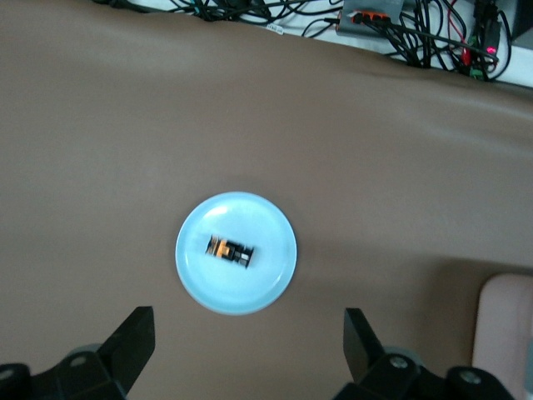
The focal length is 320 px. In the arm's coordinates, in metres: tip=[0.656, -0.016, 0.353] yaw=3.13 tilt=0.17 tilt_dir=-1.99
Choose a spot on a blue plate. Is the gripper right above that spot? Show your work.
Blue plate: at (228, 287)
Where the gripper would land: (248, 259)
Gap right in the image ≈ -0.032 m
Gap up in the image ≈ -0.046 m
Image right, in the arm's axes = (cos(yaw), sin(yaw)) = (cos(3.13), sin(3.13)) = (-1.000, 0.012)
Image up, in the arm's axes = (-sin(yaw), cos(yaw)) = (-0.012, -1.000)
Move = gap right × image right + gap up × image up = -0.032 × (-1.000, 0.012) + (-0.046) × (-0.012, -1.000) = (0.033, 0.046) m
New position = tip + move = (0.656, -0.016) + (0.033, 0.046) = (0.689, 0.030) m
Distance to move = √(0.033² + 0.046²) = 0.057 m
Lined up (within 0.02 m)? 0.057 ≥ 0.02, so no
